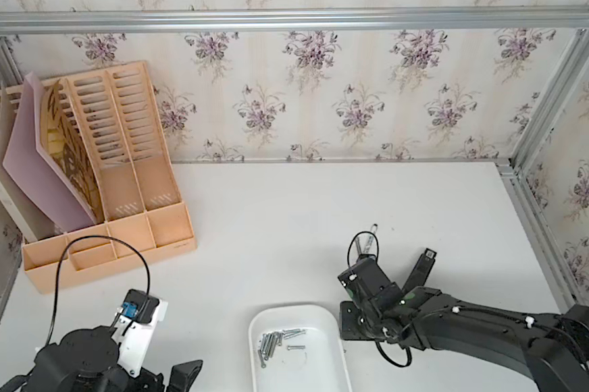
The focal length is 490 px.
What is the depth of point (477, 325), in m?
0.569
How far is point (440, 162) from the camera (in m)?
1.255
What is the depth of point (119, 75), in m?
1.059
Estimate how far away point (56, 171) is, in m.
0.879
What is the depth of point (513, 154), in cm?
126.2
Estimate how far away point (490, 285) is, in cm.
103.0
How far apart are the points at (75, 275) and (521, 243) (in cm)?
94.2
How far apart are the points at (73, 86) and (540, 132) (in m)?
1.069
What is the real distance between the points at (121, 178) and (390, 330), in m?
0.767
